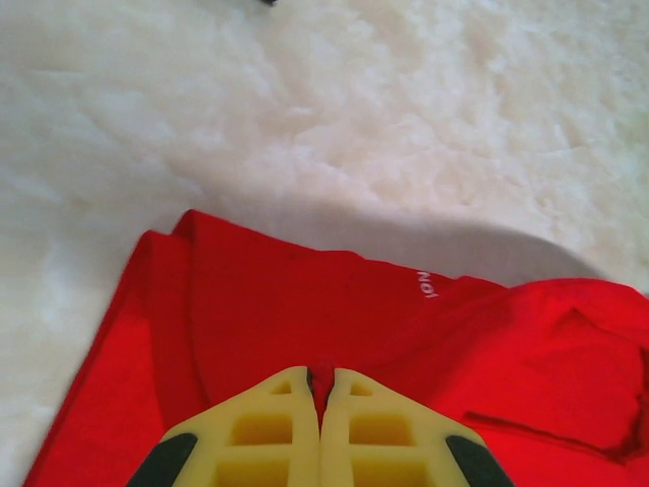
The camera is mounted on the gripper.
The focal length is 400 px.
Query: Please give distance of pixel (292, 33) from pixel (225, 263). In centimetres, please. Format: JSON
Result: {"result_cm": 15.7}
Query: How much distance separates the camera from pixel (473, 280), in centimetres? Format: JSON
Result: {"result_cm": 27.1}
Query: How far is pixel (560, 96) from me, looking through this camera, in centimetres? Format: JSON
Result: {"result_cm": 36.7}
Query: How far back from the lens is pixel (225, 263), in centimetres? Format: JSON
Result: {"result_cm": 20.7}
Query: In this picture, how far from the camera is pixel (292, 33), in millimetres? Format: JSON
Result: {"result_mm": 256}
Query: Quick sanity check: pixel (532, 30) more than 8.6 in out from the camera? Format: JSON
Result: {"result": true}
